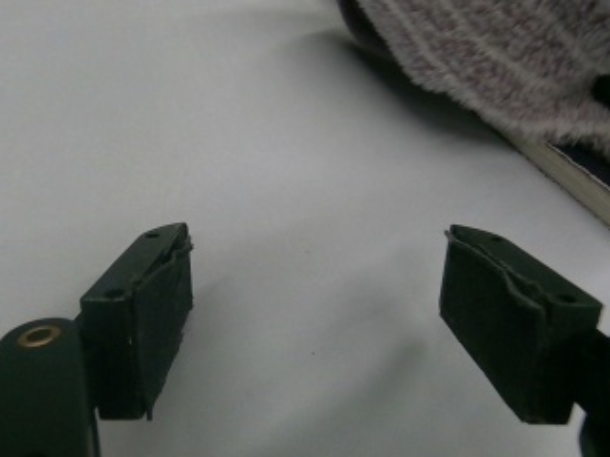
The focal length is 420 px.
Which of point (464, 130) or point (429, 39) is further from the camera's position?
point (464, 130)

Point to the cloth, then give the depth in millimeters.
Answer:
[521,58], 139 millimeters

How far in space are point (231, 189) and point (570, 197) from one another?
0.12 metres

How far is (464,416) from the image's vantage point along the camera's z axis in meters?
0.10

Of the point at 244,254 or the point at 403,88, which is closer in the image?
the point at 244,254

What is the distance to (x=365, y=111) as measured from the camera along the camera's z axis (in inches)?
6.21

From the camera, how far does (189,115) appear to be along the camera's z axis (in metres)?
0.14

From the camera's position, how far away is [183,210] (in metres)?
0.12

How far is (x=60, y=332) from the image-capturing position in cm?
6.0

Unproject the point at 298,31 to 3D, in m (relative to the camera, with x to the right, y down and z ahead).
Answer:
(-0.003, -0.085, 0.179)

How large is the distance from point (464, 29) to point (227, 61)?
0.09m

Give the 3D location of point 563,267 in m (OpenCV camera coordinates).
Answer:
(0.077, 0.012, 0.129)

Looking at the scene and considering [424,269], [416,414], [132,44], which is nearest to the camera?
[416,414]

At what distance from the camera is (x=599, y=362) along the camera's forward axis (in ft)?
0.20

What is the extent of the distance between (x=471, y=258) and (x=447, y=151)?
78 millimetres

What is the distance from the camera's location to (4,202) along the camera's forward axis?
0.11m

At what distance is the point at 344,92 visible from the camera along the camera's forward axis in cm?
16.2

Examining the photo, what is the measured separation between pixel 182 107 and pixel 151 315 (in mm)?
97
